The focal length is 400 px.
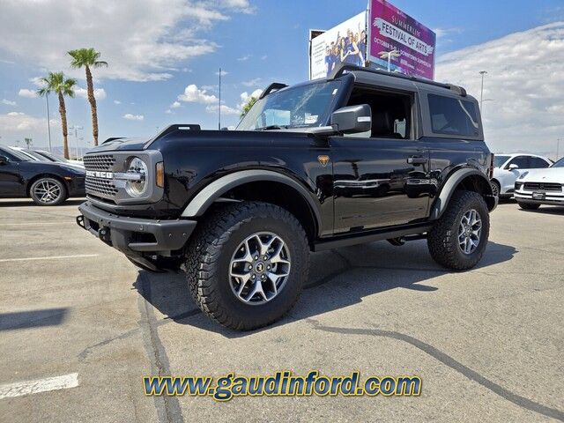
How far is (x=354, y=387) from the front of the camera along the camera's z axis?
2146 millimetres

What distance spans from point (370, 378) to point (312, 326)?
71 centimetres

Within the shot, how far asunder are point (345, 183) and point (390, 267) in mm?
1667

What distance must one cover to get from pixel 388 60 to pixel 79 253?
26791 millimetres

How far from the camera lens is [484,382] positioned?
7.18ft

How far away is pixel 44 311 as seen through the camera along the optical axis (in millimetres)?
3105

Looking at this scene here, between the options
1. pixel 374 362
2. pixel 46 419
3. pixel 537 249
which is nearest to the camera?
pixel 46 419

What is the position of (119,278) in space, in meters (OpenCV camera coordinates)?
(-1.60, 0.67, 3.95)

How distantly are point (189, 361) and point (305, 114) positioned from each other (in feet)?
7.29

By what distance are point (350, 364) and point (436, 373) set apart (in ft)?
1.59

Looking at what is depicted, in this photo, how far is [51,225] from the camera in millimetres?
6797

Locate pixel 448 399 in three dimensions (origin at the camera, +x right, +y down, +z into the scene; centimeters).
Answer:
(85, 96, 204)

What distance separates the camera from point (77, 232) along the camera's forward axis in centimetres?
623

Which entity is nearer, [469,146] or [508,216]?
[469,146]

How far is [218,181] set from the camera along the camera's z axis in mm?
2652

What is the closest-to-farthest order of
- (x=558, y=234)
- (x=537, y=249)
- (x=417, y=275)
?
(x=417, y=275) < (x=537, y=249) < (x=558, y=234)

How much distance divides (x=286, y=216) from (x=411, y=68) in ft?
106

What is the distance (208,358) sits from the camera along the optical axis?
7.93 ft

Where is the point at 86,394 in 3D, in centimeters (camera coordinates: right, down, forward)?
(-99, 92, 203)

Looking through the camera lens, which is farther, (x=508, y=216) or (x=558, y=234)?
(x=508, y=216)

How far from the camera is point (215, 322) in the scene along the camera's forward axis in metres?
2.86

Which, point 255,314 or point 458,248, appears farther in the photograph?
point 458,248

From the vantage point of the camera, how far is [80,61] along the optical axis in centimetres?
2945
